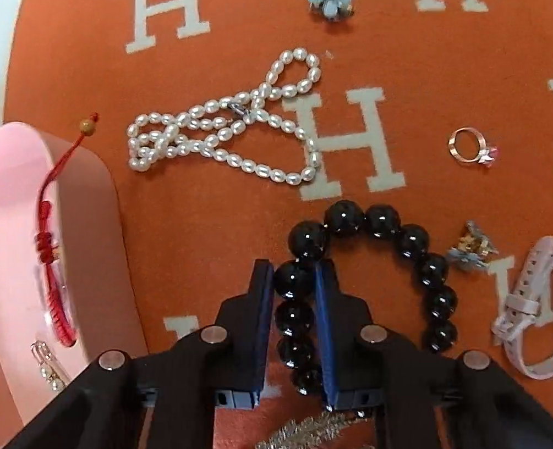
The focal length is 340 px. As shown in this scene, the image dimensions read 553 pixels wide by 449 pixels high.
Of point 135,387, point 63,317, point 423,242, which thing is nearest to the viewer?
point 135,387

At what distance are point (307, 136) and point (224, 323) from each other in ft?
0.286

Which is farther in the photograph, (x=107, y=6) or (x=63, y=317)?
(x=107, y=6)

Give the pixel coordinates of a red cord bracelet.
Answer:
[48, 255]

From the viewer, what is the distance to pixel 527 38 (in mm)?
131

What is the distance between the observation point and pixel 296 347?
5.08 inches

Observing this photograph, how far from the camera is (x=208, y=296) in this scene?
0.146 meters

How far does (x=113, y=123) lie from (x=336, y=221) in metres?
0.115

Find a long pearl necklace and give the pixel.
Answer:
(216, 139)

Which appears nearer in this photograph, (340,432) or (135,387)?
(135,387)

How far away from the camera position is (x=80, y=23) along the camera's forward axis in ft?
0.484

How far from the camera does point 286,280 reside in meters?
0.125

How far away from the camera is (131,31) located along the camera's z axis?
14.5 cm

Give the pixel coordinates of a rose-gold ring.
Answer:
(469, 148)

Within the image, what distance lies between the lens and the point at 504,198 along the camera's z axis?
0.136 metres

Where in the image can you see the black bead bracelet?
(381, 219)

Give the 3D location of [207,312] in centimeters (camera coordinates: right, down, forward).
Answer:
(-3.1, 4.0, 14.7)

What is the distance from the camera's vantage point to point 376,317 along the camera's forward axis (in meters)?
0.142

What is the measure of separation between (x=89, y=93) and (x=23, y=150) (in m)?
0.049

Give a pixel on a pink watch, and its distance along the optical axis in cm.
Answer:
(547, 316), 13.6 cm

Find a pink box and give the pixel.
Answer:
(1, 228)

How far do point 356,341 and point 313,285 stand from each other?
0.164 ft

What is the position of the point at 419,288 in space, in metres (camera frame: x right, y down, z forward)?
(0.063, 0.030, 0.140)
